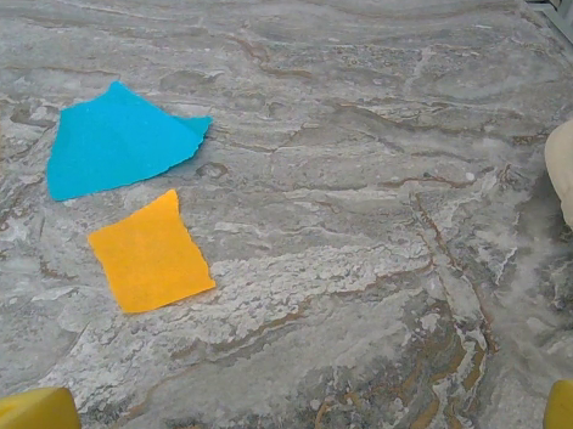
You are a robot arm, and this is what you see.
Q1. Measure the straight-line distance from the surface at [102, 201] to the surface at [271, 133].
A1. 89 millimeters

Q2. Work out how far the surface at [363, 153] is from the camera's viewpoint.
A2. 237 millimeters

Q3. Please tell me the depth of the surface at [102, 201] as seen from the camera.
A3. 215 millimeters

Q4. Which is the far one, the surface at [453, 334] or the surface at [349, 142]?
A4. The surface at [349, 142]

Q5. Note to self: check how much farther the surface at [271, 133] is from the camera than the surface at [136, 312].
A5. 70 millimeters

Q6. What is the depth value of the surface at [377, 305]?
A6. 179 millimeters

